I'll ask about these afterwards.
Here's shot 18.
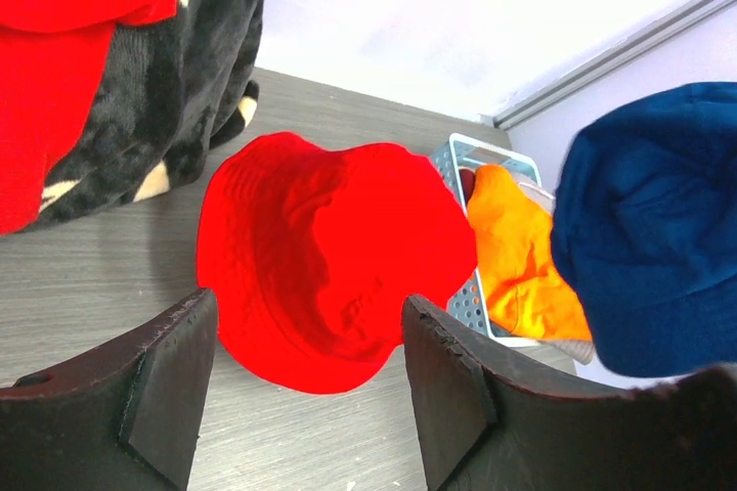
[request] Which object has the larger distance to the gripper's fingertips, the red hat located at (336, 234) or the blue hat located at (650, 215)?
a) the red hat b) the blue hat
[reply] b
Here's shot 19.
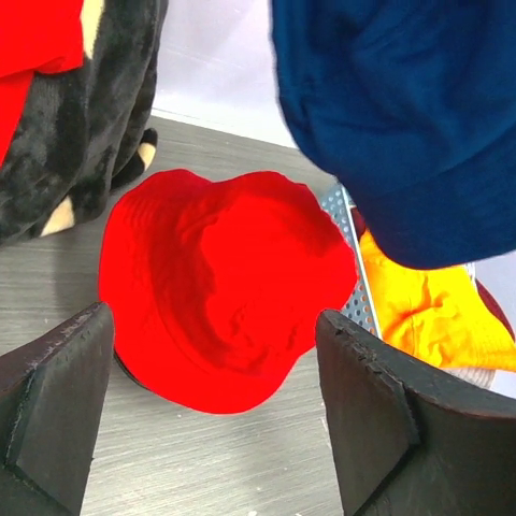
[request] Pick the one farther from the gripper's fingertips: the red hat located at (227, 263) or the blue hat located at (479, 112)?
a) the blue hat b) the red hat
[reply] b
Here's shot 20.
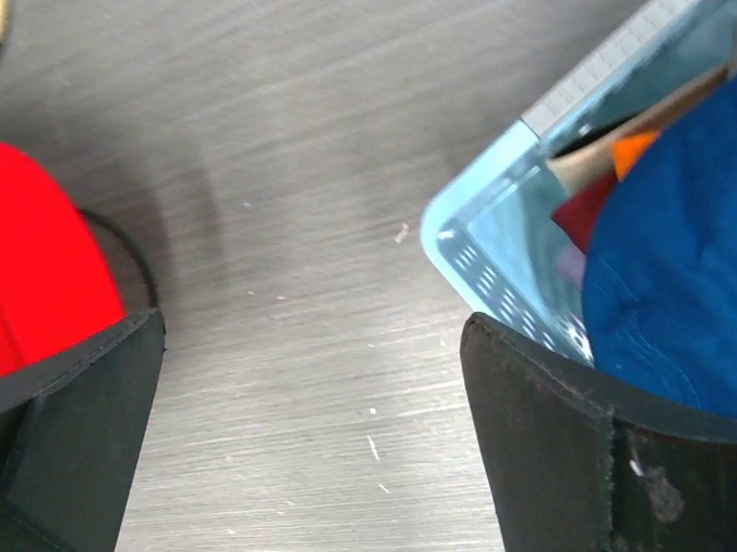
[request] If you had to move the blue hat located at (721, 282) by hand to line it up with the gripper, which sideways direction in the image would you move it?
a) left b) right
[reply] a
